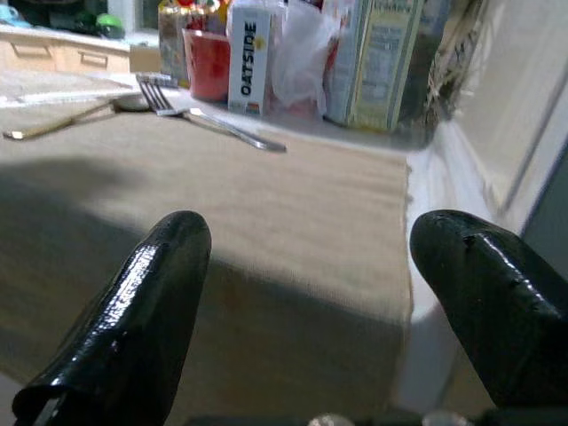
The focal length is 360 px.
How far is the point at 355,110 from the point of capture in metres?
0.430

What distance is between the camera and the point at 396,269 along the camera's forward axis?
13.4cm

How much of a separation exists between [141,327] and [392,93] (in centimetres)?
43.0

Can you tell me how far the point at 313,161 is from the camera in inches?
10.50

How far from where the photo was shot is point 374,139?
1.298 ft

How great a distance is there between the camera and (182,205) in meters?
0.163

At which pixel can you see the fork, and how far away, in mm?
(216,124), 346 mm

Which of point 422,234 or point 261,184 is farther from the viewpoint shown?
point 261,184

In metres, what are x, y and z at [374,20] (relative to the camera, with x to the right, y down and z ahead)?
(0.100, -0.208, 0.392)

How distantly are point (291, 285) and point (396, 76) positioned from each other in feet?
1.227

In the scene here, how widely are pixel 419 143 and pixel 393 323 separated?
1.080ft

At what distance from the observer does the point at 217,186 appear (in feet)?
0.631

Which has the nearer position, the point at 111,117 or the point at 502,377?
the point at 502,377

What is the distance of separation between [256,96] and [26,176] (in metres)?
0.311

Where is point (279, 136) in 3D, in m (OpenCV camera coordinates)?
(-0.004, -0.069, 0.338)

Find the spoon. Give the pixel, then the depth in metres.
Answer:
(52, 124), 0.262 metres

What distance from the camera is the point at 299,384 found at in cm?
13.1

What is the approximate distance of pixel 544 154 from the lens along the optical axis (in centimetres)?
8.8
